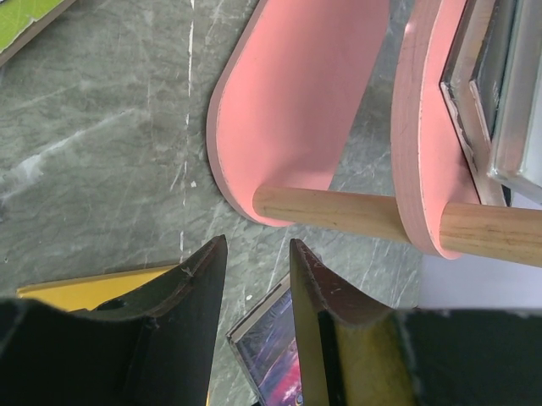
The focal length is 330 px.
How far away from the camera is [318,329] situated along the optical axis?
6.4cm

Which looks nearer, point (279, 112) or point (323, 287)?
point (323, 287)

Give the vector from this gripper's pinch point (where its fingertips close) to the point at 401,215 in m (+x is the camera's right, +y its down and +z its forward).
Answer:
(0.081, -0.012, 0.038)

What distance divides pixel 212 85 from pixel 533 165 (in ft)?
0.81

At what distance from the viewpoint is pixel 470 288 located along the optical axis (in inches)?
27.41

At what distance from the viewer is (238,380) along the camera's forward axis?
363mm

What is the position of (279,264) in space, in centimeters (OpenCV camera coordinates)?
(1.1, 7.0, 39.0)

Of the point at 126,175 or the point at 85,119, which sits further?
the point at 126,175

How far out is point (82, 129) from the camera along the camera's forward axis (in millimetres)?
229

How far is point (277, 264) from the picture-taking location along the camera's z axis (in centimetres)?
38.8

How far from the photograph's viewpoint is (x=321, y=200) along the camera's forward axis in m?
0.26

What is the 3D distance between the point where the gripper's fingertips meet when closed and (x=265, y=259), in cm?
22.7

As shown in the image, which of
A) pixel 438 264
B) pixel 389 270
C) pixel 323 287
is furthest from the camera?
pixel 438 264

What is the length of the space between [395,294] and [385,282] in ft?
0.19

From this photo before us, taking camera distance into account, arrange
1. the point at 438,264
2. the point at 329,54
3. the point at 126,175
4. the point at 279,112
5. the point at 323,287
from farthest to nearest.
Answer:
the point at 438,264 > the point at 329,54 > the point at 279,112 > the point at 126,175 > the point at 323,287

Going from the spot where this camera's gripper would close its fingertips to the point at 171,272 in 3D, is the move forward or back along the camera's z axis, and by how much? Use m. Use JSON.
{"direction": "back", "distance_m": 0.050}

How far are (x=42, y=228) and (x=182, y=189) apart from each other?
107mm

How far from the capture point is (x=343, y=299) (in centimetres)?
8.1

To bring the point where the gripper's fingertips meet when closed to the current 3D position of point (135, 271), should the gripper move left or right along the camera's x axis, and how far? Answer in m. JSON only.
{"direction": "left", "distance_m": 0.099}

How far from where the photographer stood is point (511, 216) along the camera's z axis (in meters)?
0.17

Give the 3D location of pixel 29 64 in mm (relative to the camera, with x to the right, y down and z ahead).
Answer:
(-150, -88, 204)

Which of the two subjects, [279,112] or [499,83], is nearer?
[499,83]

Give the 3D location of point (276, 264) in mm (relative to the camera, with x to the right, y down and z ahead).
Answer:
(8, 69, 386)

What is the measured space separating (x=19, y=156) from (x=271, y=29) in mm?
231

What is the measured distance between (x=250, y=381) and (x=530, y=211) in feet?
1.05

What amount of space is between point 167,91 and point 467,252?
0.805 feet

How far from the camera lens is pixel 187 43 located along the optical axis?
27.7 cm
